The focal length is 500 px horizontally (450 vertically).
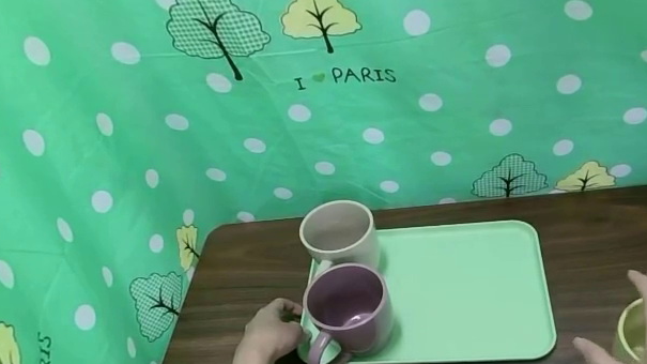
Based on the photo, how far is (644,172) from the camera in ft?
2.066

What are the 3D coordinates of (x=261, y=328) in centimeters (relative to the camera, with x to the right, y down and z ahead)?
(-6.7, 17.3, 52.9)

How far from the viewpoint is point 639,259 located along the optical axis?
21.55 inches

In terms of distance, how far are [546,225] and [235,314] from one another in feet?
1.428

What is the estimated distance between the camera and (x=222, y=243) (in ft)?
2.601

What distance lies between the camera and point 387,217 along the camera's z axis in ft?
2.452

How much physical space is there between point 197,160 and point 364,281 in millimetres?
327

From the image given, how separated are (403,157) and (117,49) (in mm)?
344

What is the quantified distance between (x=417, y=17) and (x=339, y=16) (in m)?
0.077

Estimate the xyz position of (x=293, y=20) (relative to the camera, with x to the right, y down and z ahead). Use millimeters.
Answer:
(-26, -176, 542)

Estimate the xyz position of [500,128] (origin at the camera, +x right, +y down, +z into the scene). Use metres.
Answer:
(0.214, -0.073, 0.598)

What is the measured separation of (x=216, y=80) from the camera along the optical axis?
0.612 m

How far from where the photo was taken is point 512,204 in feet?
2.253

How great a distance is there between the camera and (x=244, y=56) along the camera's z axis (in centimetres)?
57.6

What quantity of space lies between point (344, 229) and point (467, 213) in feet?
0.649

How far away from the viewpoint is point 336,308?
0.550 meters

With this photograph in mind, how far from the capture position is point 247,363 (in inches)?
18.94
